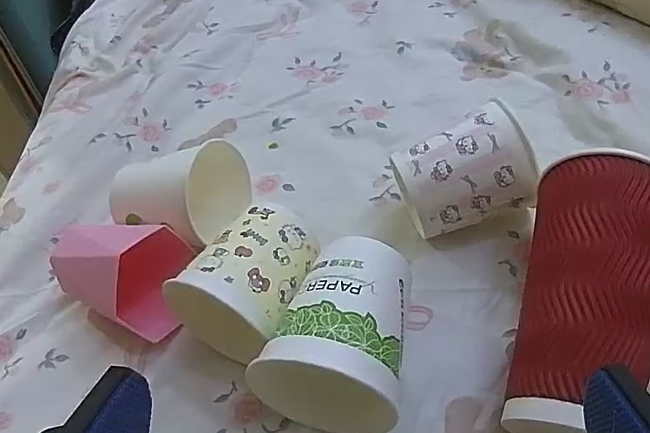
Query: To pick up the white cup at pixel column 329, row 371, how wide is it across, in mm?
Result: Somewhere near 56 mm.
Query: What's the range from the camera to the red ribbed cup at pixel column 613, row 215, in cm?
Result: It's roughly 23.1 cm from the lens.
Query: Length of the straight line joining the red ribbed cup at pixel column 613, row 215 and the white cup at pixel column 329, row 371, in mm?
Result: Around 146 mm, point to point.
